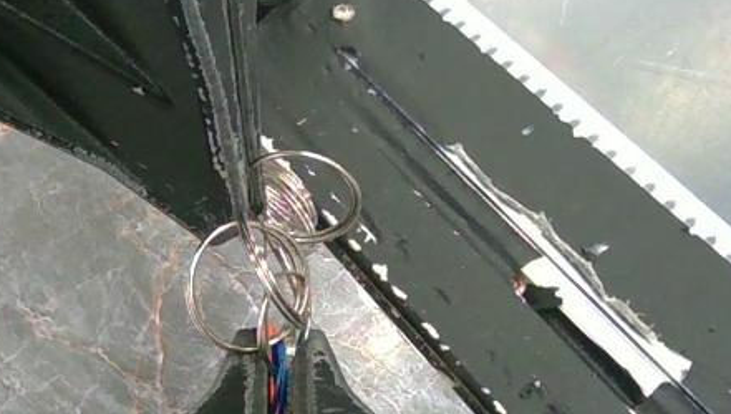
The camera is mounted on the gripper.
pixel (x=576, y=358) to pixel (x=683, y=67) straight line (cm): 15.1
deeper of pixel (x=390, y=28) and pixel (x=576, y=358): pixel (x=390, y=28)
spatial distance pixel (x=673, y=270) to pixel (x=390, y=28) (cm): 17.2
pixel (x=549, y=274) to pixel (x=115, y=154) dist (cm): 21.9
